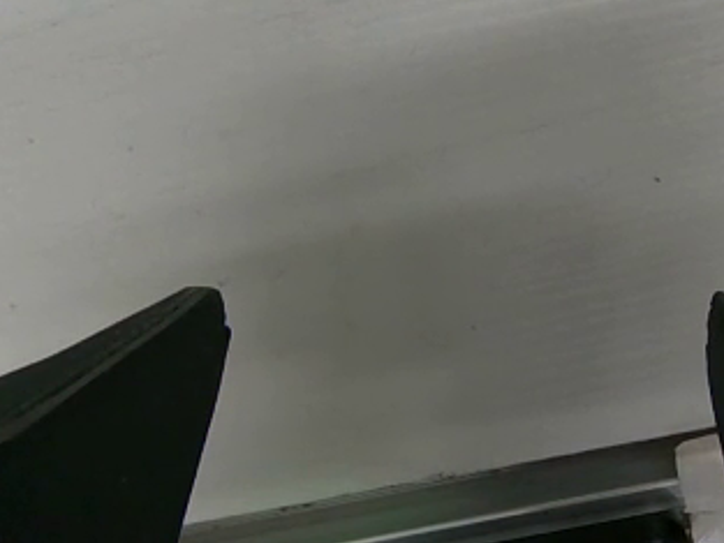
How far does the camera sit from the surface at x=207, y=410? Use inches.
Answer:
Its depth is about 5.8 inches.
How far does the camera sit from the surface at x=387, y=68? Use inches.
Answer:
Its depth is about 7.3 inches.
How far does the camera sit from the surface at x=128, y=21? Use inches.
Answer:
Its depth is about 7.4 inches.
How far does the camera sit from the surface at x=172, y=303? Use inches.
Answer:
Its depth is about 5.5 inches.
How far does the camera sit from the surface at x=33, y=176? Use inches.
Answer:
Its depth is about 8.2 inches.
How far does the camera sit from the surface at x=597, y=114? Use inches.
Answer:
Its depth is about 7.2 inches.
